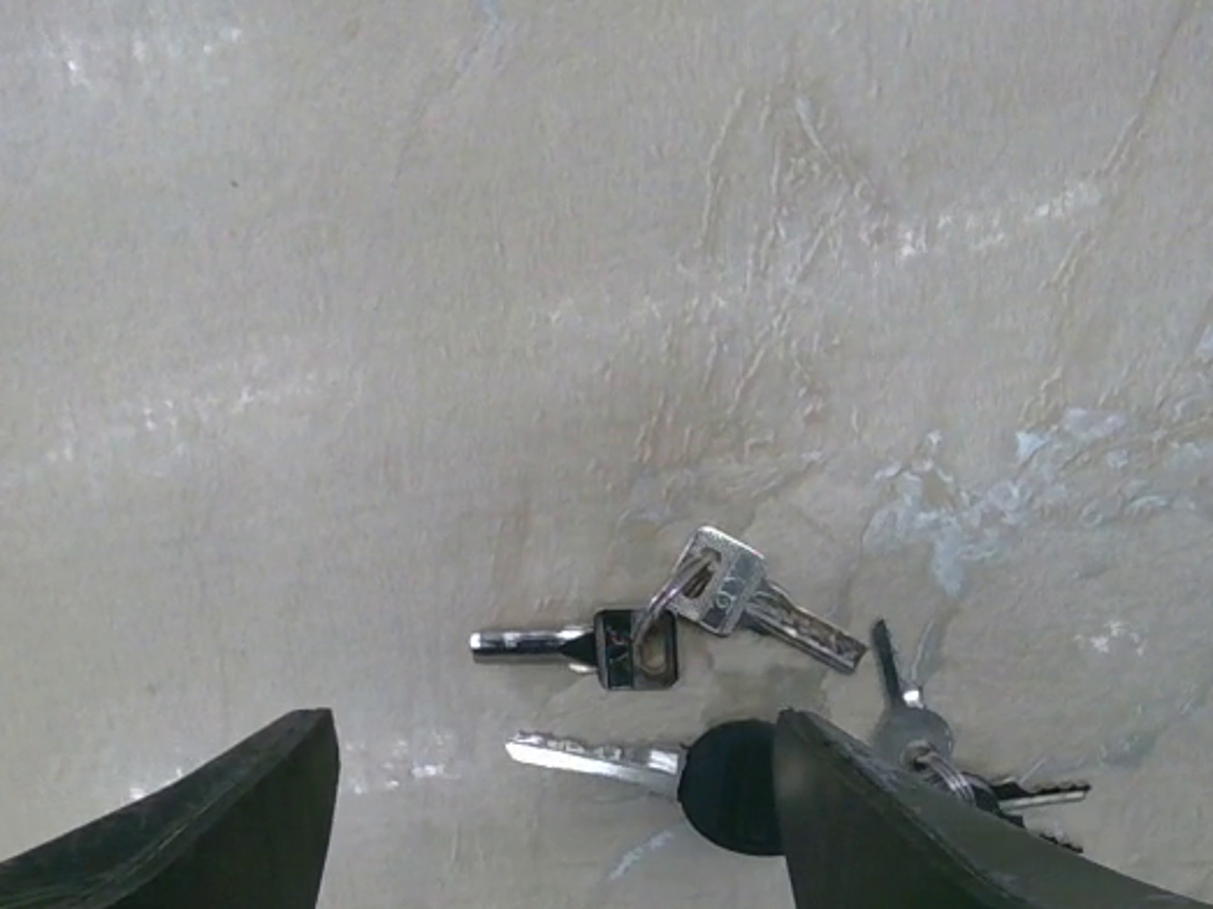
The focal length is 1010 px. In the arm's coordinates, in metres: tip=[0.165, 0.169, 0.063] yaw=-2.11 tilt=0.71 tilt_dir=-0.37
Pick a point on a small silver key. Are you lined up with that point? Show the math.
Small silver key: pixel (722, 592)
Spot straight below the gripper: (592, 675)
Gap right in the image ≈ 0.025 m
Gap up in the image ≈ 0.016 m
Image right, in the arm's axes = (cos(yaw), sin(yaw)) = (cos(-2.11), sin(-2.11)) = (-0.513, -0.858)
Image up, in the arm's axes = (-sin(yaw), cos(yaw)) = (0.858, -0.513)
Move = gap right × image right + gap up × image up = 0.025 × (-0.513, -0.858) + 0.016 × (0.858, -0.513) = (0.001, -0.030) m
Target = tip + move = (0.165, 0.169) + (0.001, -0.030) = (0.166, 0.139) m
Distance to move = √(0.001² + (-0.030)²) = 0.030 m
Lined up (within 0.02 m)? 0.030 ≥ 0.02, so no
